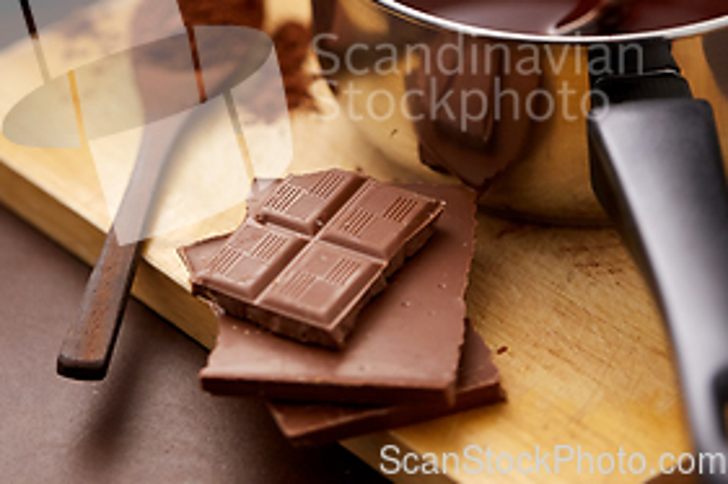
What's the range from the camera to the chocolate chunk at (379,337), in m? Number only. 0.533
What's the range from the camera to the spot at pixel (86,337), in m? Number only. 0.557
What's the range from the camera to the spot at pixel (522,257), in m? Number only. 0.576
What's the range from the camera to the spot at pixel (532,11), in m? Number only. 0.625
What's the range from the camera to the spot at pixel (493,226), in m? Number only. 0.587
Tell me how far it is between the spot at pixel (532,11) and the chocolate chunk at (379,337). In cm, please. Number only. 13.5
